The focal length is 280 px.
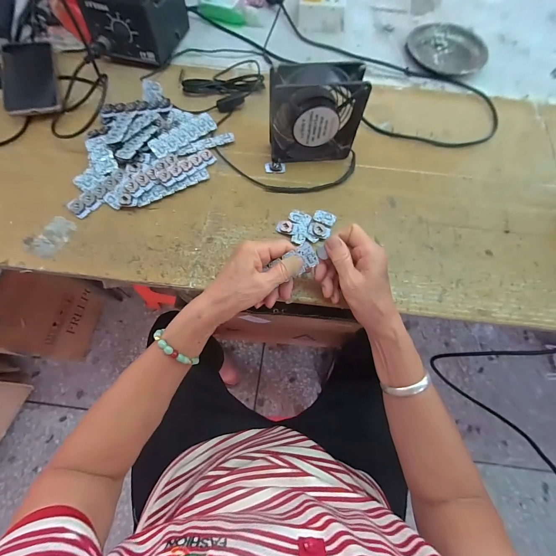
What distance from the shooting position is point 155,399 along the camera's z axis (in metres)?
0.30

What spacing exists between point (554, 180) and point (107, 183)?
0.67 meters

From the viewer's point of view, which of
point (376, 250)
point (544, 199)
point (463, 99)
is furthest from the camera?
point (463, 99)

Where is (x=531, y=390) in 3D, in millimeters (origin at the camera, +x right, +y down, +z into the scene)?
(974, 433, 1082)

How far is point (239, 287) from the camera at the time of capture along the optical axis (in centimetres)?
28.7

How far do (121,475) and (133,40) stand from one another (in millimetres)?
623

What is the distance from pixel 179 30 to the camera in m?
0.51

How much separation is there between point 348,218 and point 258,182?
5.53 inches

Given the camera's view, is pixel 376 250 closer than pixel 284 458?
Yes

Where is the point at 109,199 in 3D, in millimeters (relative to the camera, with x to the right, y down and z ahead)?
(-235, -110, 393)

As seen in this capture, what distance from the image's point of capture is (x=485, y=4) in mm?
603

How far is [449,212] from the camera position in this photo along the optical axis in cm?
41.2

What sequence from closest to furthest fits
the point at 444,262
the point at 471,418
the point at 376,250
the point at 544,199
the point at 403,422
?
the point at 376,250
the point at 403,422
the point at 444,262
the point at 544,199
the point at 471,418

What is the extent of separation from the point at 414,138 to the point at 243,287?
1.288ft

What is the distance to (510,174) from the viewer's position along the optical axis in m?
0.44

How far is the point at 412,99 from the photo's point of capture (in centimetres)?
48.7

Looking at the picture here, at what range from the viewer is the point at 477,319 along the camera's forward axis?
0.36 m

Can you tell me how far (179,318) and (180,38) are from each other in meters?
0.53

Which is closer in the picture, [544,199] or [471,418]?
[544,199]

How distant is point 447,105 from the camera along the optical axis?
0.48 metres

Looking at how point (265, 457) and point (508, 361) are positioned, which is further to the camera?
point (508, 361)

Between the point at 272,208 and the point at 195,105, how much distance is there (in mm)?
234

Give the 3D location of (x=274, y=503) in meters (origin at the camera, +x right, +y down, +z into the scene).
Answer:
(-0.003, 0.226, 0.283)
